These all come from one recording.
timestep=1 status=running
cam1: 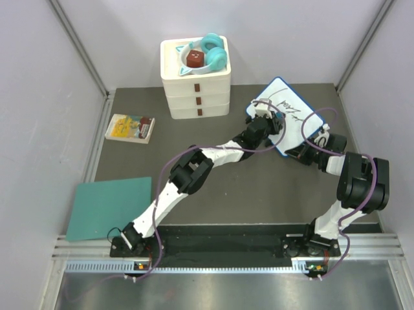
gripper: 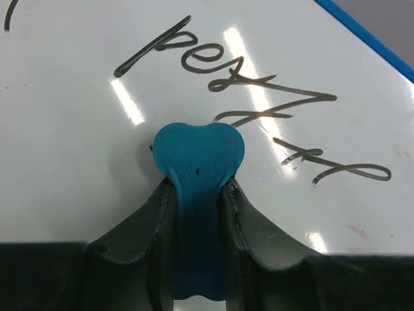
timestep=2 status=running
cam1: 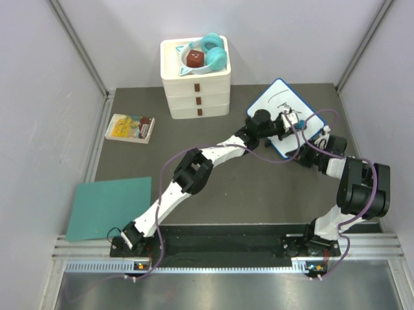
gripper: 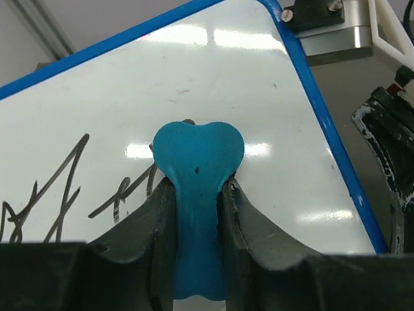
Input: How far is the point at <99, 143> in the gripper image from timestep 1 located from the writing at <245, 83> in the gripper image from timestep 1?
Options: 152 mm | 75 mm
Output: 75 mm
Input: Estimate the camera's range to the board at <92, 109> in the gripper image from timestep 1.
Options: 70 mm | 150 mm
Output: 150 mm
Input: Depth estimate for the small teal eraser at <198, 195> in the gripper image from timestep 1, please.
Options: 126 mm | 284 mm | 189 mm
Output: 126 mm
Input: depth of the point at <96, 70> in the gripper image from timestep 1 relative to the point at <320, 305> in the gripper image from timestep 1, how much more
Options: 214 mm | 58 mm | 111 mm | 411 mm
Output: 111 mm
